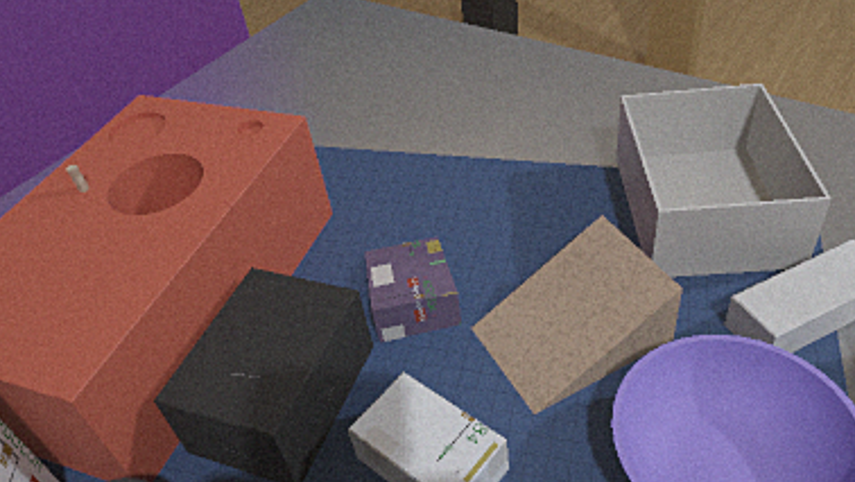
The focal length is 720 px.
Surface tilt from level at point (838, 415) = 66 degrees
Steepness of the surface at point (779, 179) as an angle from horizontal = 90 degrees
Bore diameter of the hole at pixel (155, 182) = 5cm
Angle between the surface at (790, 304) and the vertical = 90 degrees
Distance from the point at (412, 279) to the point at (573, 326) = 9cm
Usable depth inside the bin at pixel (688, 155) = 5cm
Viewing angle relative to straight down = 46 degrees
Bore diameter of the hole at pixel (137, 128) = 3cm
